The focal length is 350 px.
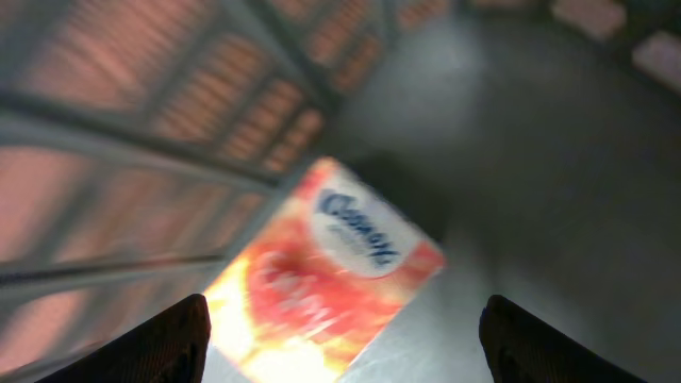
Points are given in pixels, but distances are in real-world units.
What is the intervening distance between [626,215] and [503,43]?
0.263 ft

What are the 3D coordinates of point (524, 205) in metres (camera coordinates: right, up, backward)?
(0.071, -0.005, -0.134)

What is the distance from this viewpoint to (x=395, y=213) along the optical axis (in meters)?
0.14

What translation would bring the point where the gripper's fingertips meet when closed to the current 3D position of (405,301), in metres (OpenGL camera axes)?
(0.026, -0.010, -0.041)

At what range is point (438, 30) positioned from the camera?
0.454 feet

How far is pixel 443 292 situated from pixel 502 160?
0.188ft

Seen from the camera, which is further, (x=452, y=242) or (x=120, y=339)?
(x=452, y=242)

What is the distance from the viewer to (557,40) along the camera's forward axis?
0.13m

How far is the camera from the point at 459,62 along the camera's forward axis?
0.463 ft

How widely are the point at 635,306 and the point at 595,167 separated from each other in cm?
5.3

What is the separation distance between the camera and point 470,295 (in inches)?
5.27

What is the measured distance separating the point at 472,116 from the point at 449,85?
16 mm

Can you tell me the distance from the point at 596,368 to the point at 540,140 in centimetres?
9.9

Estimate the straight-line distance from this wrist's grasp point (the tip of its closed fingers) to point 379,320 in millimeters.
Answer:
47

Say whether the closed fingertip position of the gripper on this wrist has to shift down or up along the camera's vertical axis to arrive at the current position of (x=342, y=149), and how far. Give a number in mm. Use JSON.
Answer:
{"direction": "up", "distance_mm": 52}

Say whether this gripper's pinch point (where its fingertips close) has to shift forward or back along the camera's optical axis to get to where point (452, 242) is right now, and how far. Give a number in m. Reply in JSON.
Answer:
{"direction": "forward", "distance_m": 0.042}

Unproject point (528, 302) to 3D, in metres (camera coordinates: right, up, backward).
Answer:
(0.070, -0.042, -0.130)

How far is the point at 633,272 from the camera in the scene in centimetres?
12.6

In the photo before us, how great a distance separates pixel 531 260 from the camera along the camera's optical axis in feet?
0.43

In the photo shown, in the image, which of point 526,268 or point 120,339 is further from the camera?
point 526,268

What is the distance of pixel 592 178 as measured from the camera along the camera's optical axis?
0.13m

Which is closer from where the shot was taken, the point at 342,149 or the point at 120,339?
the point at 120,339

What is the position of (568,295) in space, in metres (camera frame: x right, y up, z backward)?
(0.085, -0.039, -0.128)

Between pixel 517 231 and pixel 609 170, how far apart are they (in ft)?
0.13

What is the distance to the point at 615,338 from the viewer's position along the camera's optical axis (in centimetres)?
12.4
